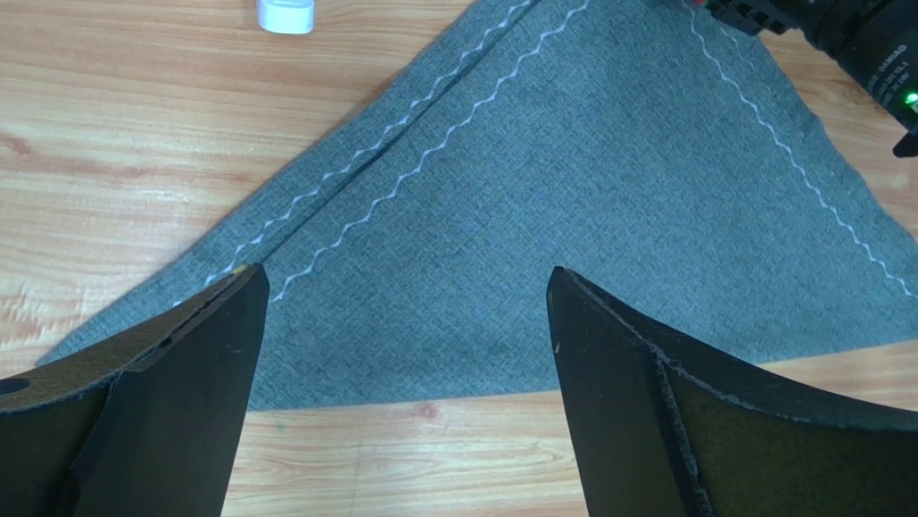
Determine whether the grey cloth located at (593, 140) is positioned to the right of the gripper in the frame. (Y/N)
Y
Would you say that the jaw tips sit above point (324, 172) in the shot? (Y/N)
N.
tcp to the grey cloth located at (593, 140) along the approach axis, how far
Roughly 0.205 m ahead of the tips.
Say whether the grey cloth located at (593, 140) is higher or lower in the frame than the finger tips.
The grey cloth located at (593, 140) is higher in the frame.
